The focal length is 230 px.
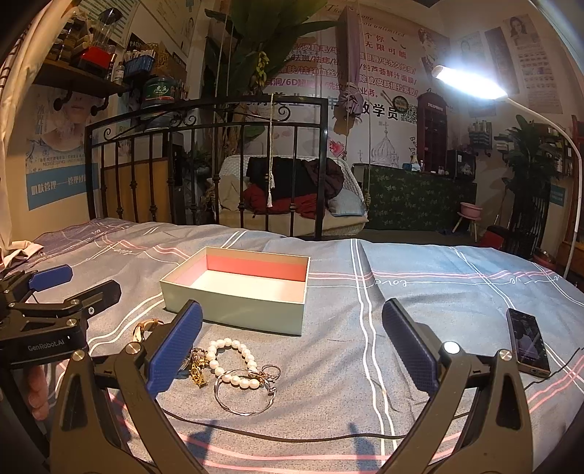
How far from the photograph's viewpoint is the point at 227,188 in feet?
5.320

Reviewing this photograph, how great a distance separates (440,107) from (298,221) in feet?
9.375

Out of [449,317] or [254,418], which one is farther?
[449,317]

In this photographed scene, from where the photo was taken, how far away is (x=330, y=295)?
0.347m

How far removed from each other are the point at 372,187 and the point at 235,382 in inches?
95.52

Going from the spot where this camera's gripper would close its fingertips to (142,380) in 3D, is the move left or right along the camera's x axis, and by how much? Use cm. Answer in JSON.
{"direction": "left", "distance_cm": 4.7}

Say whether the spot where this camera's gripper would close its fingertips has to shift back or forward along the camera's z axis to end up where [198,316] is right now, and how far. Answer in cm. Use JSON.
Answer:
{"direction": "back", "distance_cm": 3.3}

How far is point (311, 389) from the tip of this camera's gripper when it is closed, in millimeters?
111

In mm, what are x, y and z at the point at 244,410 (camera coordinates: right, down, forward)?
(-39, 147, 143)

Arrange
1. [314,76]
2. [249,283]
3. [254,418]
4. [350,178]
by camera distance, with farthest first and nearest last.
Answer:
[314,76] > [350,178] > [249,283] > [254,418]

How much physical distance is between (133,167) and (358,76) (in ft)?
8.040

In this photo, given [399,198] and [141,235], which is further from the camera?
[399,198]

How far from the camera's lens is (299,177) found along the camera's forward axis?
5.484ft

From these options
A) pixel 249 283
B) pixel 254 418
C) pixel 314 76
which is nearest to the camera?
pixel 254 418

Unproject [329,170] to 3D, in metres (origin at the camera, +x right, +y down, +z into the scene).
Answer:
(0.317, -0.543, 1.794)

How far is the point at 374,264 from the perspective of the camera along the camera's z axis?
441 millimetres

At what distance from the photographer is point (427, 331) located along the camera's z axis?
2.81 inches

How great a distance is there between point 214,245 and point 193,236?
0.309ft

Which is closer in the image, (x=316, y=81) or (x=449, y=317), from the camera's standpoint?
(x=449, y=317)

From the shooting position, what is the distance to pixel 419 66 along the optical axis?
2.193m

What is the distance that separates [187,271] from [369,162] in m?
2.727

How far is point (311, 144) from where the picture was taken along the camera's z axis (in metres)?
2.520

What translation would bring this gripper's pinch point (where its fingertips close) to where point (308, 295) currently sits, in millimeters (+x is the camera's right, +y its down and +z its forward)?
(28, 59, 223)

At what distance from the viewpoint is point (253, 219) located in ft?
4.688

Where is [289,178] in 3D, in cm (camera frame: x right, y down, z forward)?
(-0.9, -43.0, 165.6)

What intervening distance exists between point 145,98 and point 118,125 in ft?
0.845

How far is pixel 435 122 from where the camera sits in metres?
2.376
